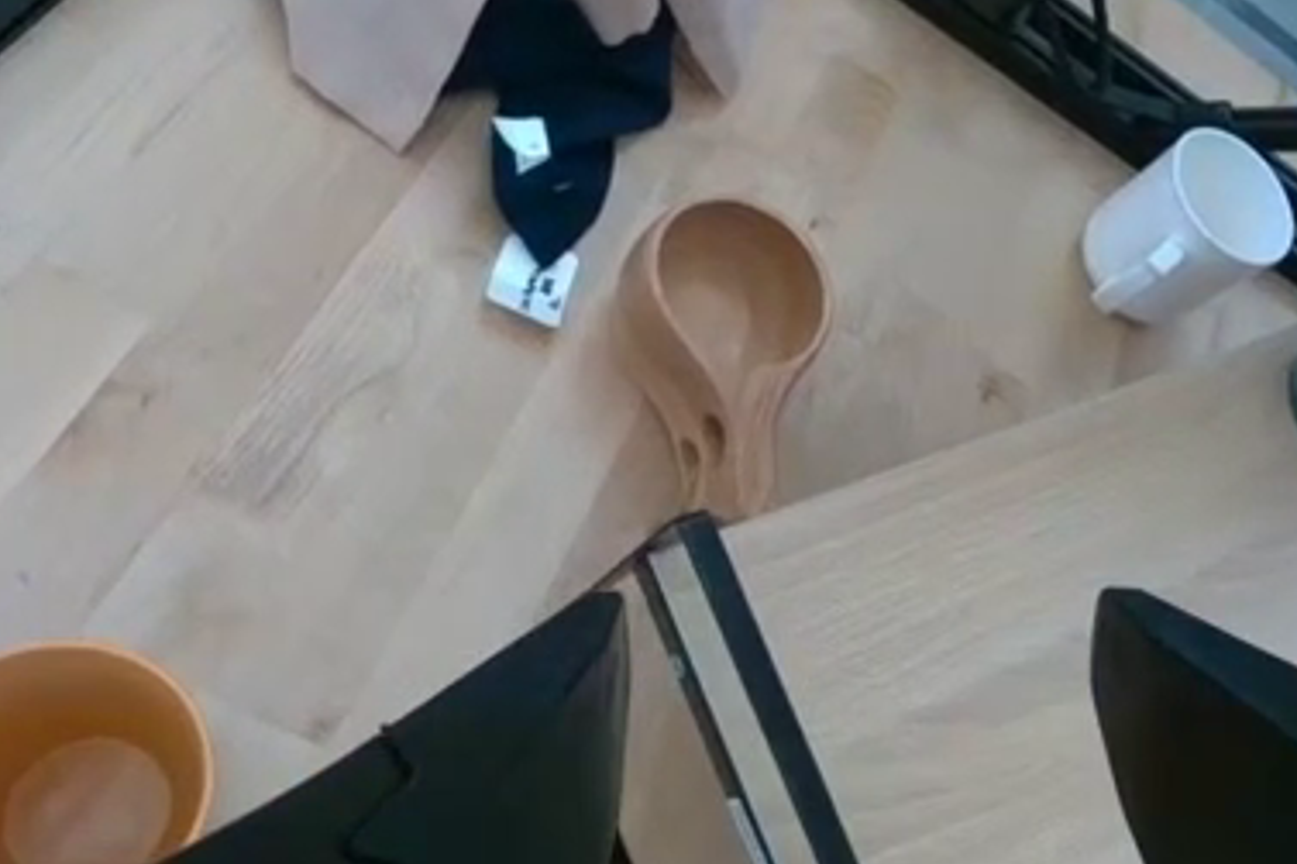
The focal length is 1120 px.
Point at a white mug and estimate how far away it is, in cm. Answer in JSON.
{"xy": [1192, 215], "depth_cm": 59.0}
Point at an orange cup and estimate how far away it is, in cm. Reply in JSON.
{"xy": [39, 769], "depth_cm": 36.7}
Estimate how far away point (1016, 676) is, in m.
0.378
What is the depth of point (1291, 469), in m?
0.474
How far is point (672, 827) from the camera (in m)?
0.458
